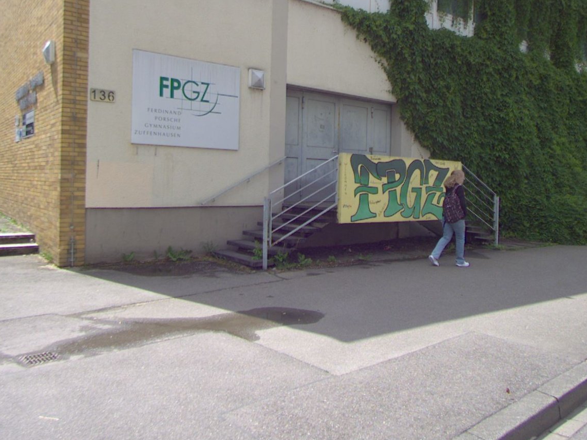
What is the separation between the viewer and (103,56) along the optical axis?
7.57 m

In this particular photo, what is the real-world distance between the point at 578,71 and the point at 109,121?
49.3ft

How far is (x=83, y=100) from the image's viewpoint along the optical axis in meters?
7.41

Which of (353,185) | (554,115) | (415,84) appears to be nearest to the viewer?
(353,185)

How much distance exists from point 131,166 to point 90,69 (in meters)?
1.55

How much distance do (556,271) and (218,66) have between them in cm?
673

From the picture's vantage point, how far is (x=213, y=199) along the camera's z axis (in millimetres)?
8935

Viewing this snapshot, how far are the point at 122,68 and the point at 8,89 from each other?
5.21 m

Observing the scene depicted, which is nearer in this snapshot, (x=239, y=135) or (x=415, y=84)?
(x=239, y=135)

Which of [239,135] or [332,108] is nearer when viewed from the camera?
[239,135]

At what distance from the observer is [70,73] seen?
7278 millimetres

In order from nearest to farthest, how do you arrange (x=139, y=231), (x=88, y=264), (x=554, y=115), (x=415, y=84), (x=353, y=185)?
(x=88, y=264) → (x=139, y=231) → (x=353, y=185) → (x=415, y=84) → (x=554, y=115)

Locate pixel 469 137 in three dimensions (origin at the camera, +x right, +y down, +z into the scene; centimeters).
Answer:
(445, -201, 1304)

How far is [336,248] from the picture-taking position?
34.2 feet

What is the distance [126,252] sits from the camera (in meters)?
8.07

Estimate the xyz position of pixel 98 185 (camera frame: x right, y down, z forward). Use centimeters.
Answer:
(-300, -51, 769)

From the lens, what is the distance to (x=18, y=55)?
10.3 metres

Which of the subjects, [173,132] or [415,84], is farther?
[415,84]

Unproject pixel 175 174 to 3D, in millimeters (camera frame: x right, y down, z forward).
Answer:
(-1983, -742, 8459)

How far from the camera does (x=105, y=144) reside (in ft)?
25.3

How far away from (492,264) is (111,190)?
6.69 m

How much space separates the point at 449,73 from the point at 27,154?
9.54 meters

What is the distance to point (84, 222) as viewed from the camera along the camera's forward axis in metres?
7.61
